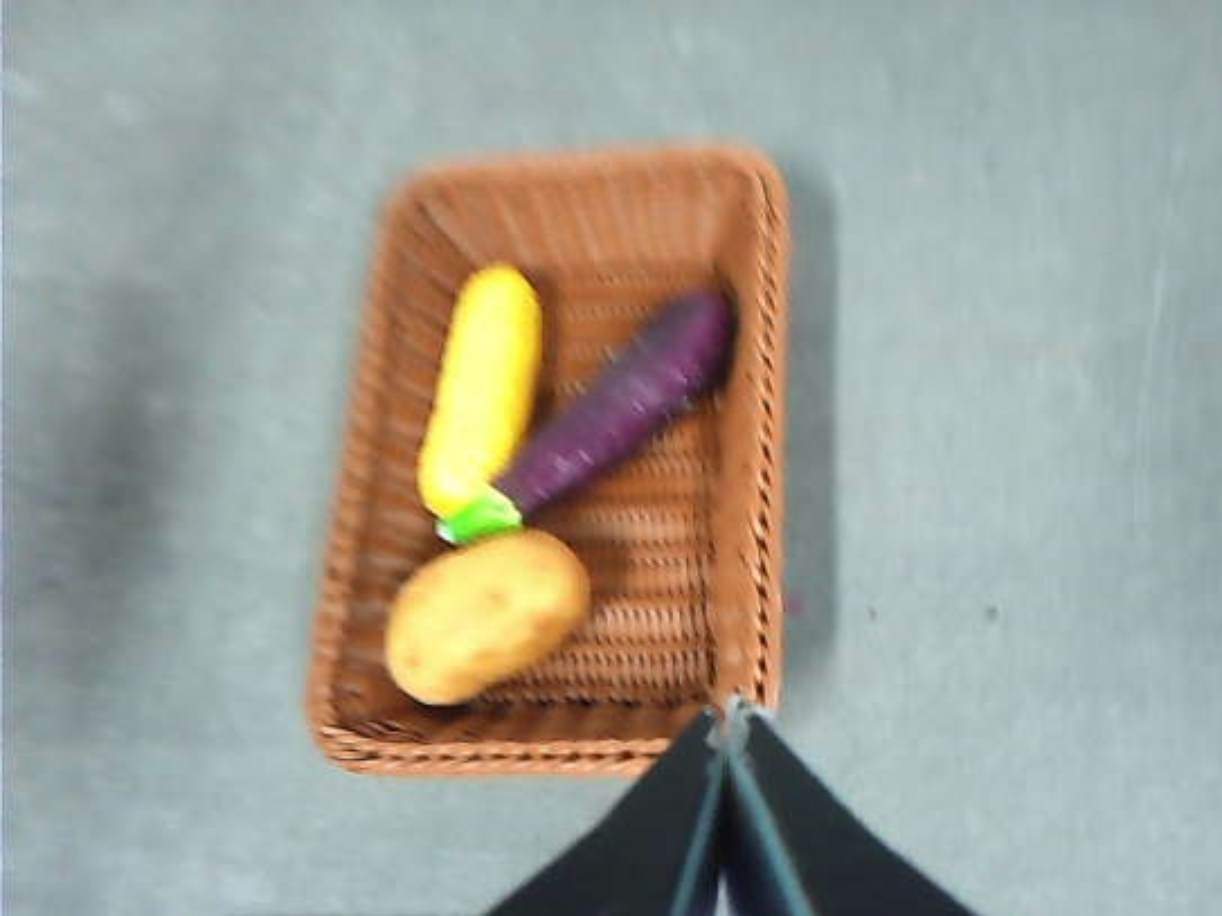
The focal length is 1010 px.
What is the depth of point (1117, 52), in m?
0.541
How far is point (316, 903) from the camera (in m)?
0.445
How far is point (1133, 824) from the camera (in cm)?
42.3
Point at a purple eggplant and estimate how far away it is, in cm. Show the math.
Position in the image: (613, 415)
Edge pixels: (488, 534), (731, 306)
Size in pixels = √((731 - 488)² + (534 - 306)²) = 333 px
True size ≈ 15.5 cm
Distance from the camera = focal length · true size / size in pixels = 1010 · 15.5 / 333 = 47.0 cm
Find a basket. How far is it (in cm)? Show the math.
Position in the image: (755, 496)
Edge pixels: (342, 455), (779, 463)
Size in pixels = √((779 - 342)² + (463 - 455)²) = 437 px
True size ≈ 19.1 cm
Distance from the camera = focal length · true size / size in pixels = 1010 · 19.1 / 437 = 44.1 cm
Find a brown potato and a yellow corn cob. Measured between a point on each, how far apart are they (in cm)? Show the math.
Brown potato: pixel (487, 615), depth ≈ 41.0 cm
Yellow corn cob: pixel (482, 388), depth ≈ 46.6 cm
Gap in the image plane ≈ 10.1 cm
Depth gap = 46.6 - 41.0 = 5.6 cm
Straight-line distance = √(gap in the image plane² + depth gap²) = √(10.1² + 5.6²) = 11.5 cm
